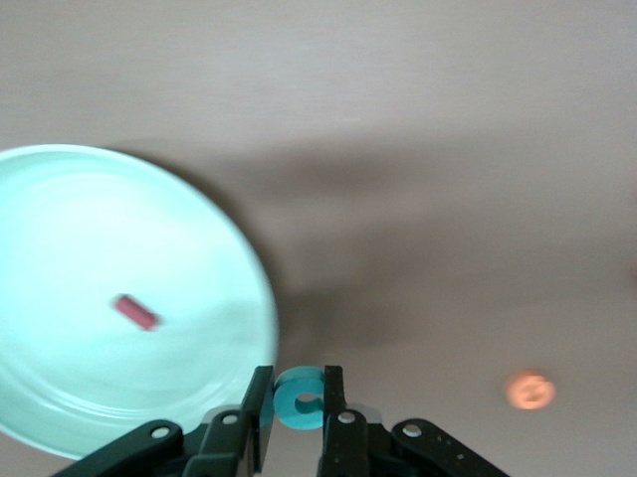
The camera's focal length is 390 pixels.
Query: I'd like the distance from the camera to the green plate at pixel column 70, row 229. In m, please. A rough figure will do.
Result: 0.21 meters
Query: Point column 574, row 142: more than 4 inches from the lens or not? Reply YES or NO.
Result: YES
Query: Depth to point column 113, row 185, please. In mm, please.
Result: 199 millimeters
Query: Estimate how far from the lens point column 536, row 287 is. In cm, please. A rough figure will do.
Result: 24 centimeters
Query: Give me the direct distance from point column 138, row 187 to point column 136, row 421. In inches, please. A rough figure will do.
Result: 6 inches
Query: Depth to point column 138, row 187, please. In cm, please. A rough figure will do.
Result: 20 centimeters
